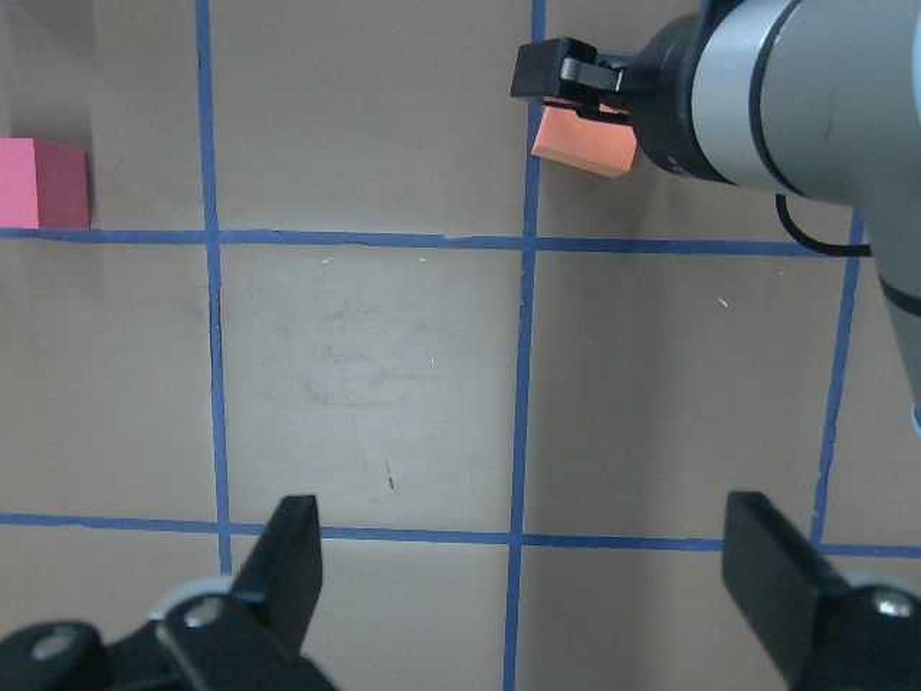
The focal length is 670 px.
Q: Current distance from fingertips to the orange block? Reply in plain English.
A: 32 centimetres, roughly.
